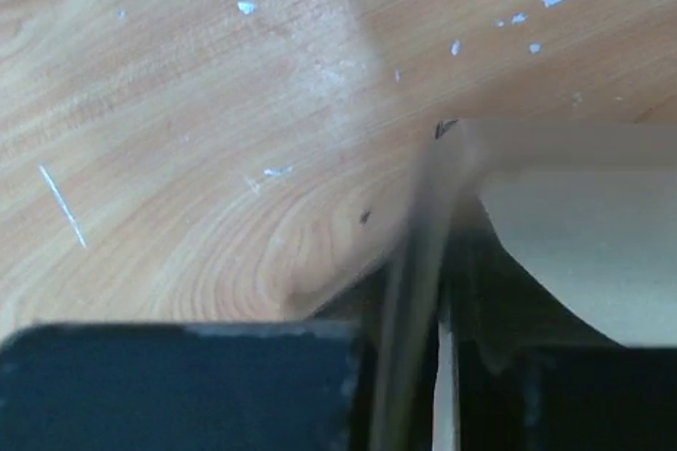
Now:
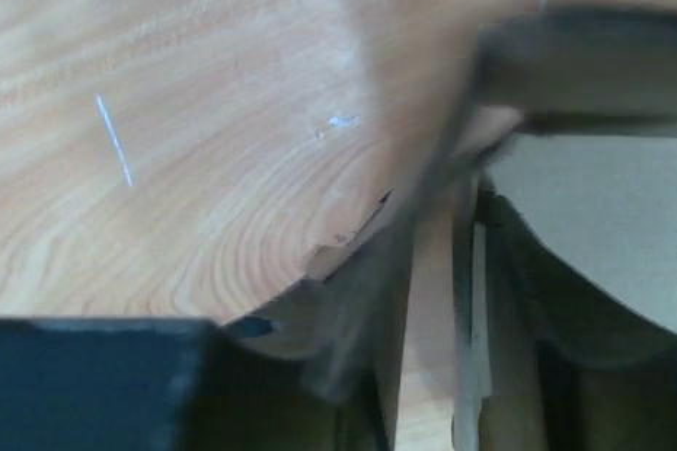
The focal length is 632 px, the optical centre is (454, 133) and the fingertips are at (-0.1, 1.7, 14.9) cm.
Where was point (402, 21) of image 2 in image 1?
[320, 75]
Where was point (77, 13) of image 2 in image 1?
[11, 91]
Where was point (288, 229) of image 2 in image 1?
[239, 274]
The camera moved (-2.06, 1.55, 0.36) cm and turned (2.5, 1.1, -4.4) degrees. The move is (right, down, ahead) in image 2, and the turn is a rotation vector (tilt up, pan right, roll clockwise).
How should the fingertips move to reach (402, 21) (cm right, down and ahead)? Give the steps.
Same point in image 1: (320, 75)
Lens distortion: small
With the camera's turn undone = (320, 75) rotated by (-2.5, -1.1, 4.4) degrees = (312, 92)
Shift in x = 312 − 402 = -90 px
Pixels from centre = 312 − 454 = -142 px
Depth = (focal length × move right − pixels from centre × move ahead) ÷ shift = (632 × (-2.06) − (-142) × 0.36) ÷ (-90) = (-1301.92 − (-51.12)) ÷ (-90) = -1250.8 ÷ (-90) = 13.9 cm
Right of the camera = (x − centre x) × depth ÷ focal length = (402 − 454) × 13.9 ÷ 632 = -1.1 cm
Down from the camera = (y − centre y) × depth ÷ focal length = (21 − 133) × 13.9 ÷ 632 = -2.5 cm
From the fingertips = (right, down, depth) − fingertips = (-1.1, -2.5, 13.9) − (-0.1, 1.7, 14.9) = (-1.0, -4.2, -1.0) cm
Between the fingers? no
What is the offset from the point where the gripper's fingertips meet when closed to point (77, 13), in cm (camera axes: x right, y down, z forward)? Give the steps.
Same point in image 1: (11, 91)
Lens distortion: small
With the camera's turn undone = (11, 91) rotated by (-2.5, -1.1, 4.4) degrees = (-2, 84)
Shift in x = -2 − 77 = -79 px
Pixels from centre = -2 − 454 = -456 px
Depth = (focal length × move right − pixels from centre × move ahead) ÷ shift = (632 × (-2.06) − (-456) × 0.36) ÷ (-79) = (-1301.92 − (-164.16)) ÷ (-79) = -1137.76 ÷ (-79) = 14.4 cm
Right of the camera = (x − centre x) × depth ÷ focal length = (77 − 454) × 14.4 ÷ 632 = -8.6 cm
Down from the camera = (y − centre y) × depth ÷ focal length = (13 − 133) × 14.4 ÷ 632 = -2.7 cm
From the fingertips = (right, down, depth) − fingertips = (-8.6, -2.7, 14.4) − (-0.1, 1.7, 14.9) = (-8.5, -4.4, -0.5) cm
Between the fingers? no
